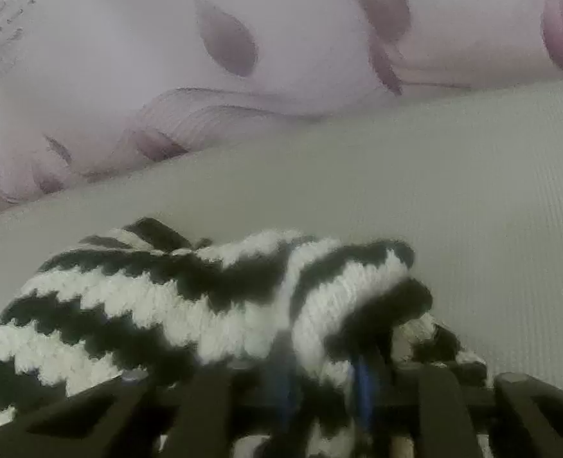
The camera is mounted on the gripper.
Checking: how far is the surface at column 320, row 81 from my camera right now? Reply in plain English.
Estimated at 16.9 in.

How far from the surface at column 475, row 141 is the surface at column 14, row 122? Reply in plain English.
Close to 22.9 in.

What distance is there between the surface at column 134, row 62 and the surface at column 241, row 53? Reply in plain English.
That's roughly 4.7 in.

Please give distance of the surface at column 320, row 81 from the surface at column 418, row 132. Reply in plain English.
About 4.9 in apart.

